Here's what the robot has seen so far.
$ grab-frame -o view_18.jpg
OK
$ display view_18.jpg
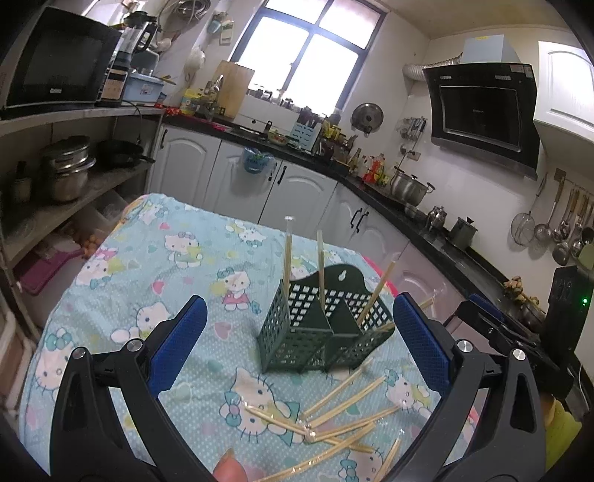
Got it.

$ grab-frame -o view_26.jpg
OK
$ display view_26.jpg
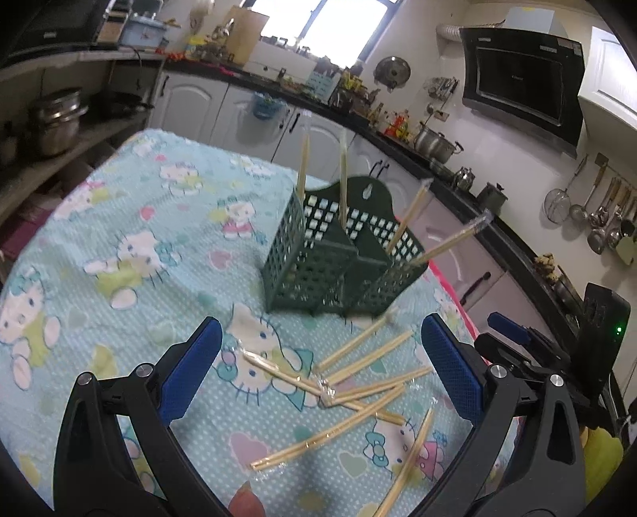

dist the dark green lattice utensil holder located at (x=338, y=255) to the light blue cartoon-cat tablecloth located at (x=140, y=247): 23.0 cm
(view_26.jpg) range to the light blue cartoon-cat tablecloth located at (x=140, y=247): 23.4 cm
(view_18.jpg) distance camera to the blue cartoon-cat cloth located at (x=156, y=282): 32.8 cm
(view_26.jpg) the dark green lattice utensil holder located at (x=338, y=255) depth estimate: 23.7 cm
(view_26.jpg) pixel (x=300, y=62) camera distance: 141.6 cm
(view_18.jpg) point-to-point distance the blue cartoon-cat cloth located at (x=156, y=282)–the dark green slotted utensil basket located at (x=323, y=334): 28.0 cm
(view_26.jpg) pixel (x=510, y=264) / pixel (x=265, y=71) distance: 186.3 cm
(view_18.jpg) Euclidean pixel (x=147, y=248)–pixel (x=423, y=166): 176.0 cm
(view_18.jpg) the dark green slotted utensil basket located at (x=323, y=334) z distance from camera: 26.1 cm
